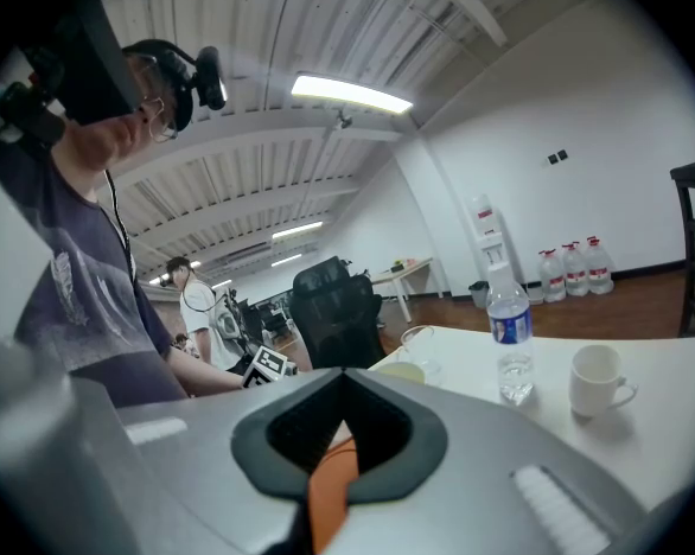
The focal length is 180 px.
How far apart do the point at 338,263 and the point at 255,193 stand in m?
2.643

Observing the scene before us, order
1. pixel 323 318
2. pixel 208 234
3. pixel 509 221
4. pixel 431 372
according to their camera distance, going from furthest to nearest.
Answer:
pixel 208 234
pixel 509 221
pixel 323 318
pixel 431 372

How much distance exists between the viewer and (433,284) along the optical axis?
3.027 m

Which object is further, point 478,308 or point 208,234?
point 208,234

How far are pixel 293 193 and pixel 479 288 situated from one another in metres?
3.235

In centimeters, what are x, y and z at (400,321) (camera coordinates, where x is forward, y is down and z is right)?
(271.2, 70.1, 83.4)

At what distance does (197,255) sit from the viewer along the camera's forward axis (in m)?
3.338

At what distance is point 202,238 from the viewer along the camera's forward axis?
3065mm

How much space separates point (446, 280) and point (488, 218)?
1282 millimetres

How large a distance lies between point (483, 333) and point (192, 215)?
3.576m

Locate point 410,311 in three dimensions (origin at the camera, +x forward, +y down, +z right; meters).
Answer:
(2.971, 0.584, 1.101)

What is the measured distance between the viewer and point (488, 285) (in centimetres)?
186.8

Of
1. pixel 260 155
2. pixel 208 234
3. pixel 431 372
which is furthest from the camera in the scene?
pixel 208 234

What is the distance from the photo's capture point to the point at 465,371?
0.321 m

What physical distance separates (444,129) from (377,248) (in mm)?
2508

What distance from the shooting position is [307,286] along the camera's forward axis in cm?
100.7

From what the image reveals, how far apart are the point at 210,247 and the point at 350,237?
11.119 feet

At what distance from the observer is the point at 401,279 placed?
12.315 feet

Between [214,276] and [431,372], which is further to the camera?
[214,276]

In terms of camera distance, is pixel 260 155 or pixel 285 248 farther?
pixel 285 248

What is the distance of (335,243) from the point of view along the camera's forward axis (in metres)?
4.933

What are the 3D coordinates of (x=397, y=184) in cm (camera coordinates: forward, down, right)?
(285.3, -161.9, 87.2)

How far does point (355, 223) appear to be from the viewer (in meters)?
4.182
